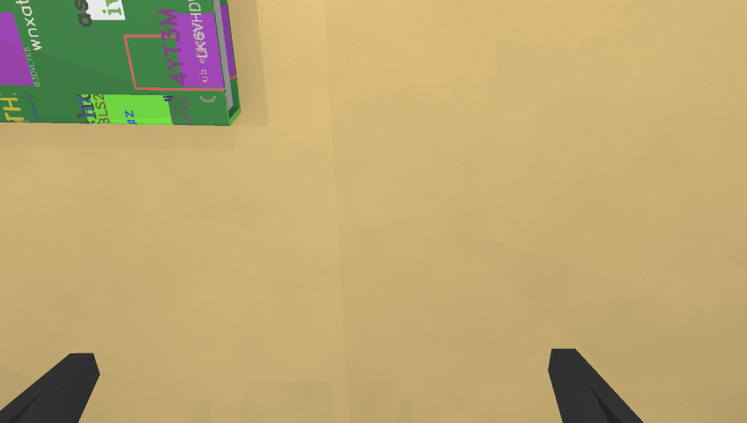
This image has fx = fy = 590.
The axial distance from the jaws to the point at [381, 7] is 105 millimeters.
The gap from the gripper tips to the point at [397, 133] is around 105 millimeters.
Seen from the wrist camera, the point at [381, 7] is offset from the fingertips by 10 millimeters to the right.
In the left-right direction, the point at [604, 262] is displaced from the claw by 87 millimeters to the right.
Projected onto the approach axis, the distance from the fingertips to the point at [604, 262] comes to 100 millimeters.
